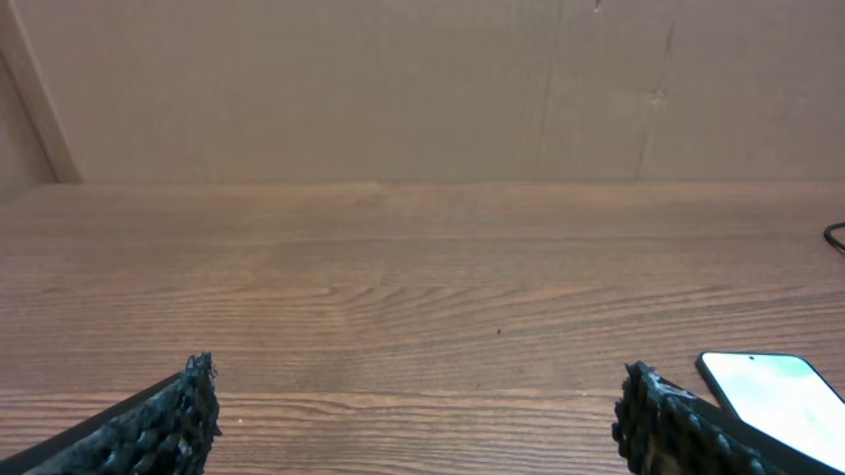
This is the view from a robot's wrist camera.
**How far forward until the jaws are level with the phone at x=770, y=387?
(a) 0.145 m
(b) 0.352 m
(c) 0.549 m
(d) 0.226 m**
(a)

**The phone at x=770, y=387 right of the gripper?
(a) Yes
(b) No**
(a)

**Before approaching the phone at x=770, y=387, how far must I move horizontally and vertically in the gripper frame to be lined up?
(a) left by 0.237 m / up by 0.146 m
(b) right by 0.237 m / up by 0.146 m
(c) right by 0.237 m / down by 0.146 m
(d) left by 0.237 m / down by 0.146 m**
(c)

